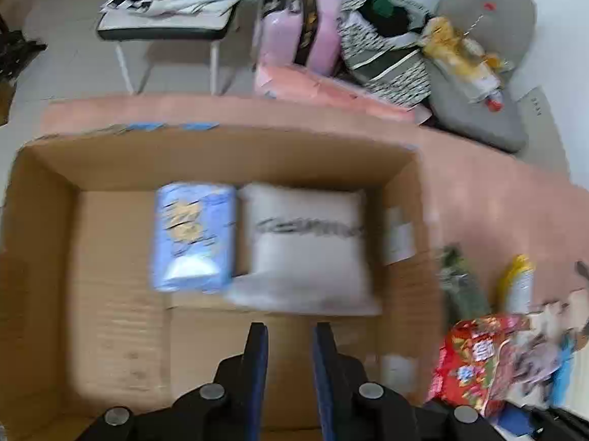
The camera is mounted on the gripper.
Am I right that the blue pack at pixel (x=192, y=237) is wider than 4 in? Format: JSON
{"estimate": false}
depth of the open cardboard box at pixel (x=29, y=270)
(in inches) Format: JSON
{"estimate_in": 8.2}
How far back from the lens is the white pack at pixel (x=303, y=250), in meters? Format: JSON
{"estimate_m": 0.246}
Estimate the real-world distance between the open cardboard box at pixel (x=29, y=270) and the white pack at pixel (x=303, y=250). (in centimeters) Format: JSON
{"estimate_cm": 24.4}
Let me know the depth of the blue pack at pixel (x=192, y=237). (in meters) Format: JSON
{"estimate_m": 0.264}
